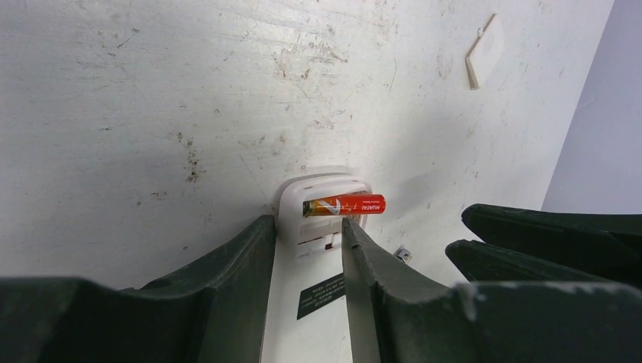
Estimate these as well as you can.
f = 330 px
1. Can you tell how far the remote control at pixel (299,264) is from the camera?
That's 0.154 meters.
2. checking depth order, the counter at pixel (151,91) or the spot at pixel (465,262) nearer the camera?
Should be the counter at pixel (151,91).
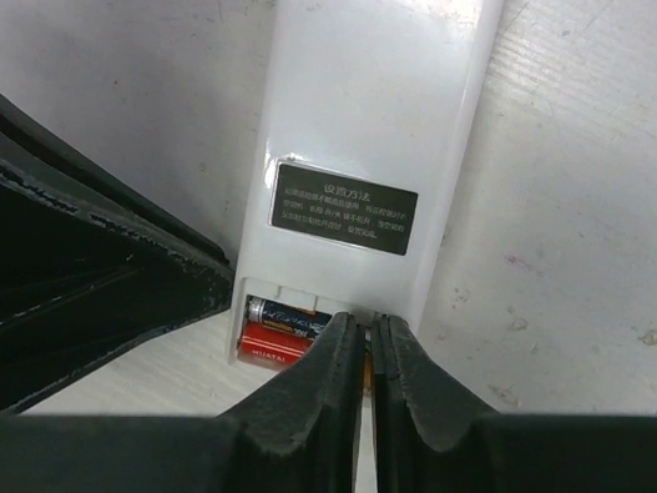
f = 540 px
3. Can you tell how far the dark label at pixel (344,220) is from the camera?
That's 0.142 meters.
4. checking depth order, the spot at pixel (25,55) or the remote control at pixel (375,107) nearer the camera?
Should be the remote control at pixel (375,107).
